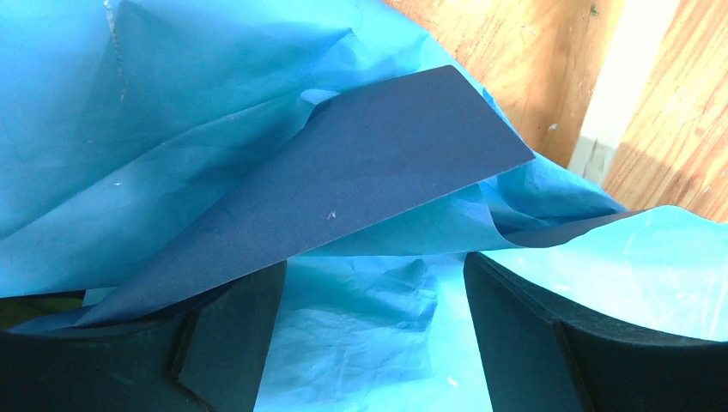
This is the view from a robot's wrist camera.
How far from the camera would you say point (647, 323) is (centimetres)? 19.0 cm.
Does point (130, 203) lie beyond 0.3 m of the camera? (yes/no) no
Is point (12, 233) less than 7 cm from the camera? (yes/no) no
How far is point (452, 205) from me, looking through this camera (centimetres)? Close to 13.5 cm.
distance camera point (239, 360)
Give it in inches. That's 4.5 in.
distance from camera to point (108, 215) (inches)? 4.8 in.
